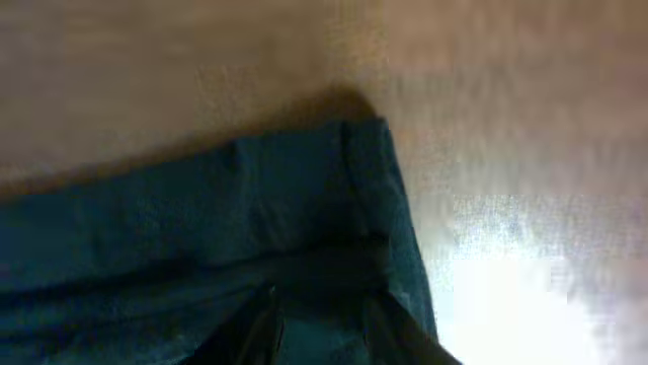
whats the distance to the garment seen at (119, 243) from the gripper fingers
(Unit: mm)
64 millimeters
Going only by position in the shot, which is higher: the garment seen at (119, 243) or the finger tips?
the garment seen at (119, 243)
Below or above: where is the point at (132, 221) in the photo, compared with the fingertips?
above
